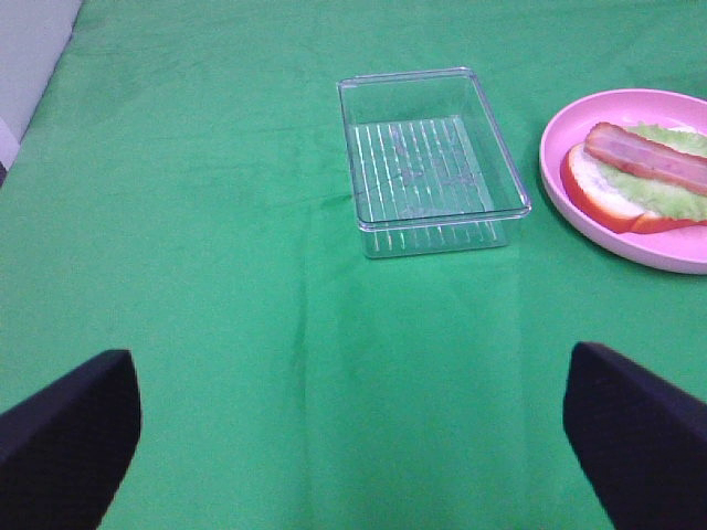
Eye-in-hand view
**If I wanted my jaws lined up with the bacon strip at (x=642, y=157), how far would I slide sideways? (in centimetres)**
Right 25.4 centimetres

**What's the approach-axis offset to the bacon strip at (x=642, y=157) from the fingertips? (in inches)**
14.2 inches

